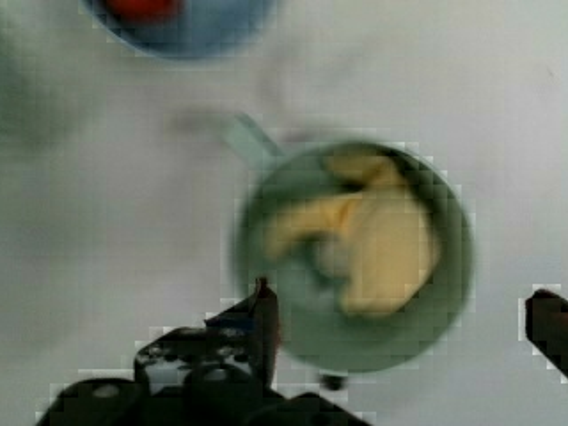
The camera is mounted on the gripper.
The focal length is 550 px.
The z-distance from the camera to the surface at (126, 244) is 33 cm.
The distance between the lens and the surface at (265, 109) is 34 cm.
Measured in 3D, the distance from the surface at (435, 378) to the surface at (210, 47) is 24 cm.
The surface at (435, 378) is at a depth of 32 cm.
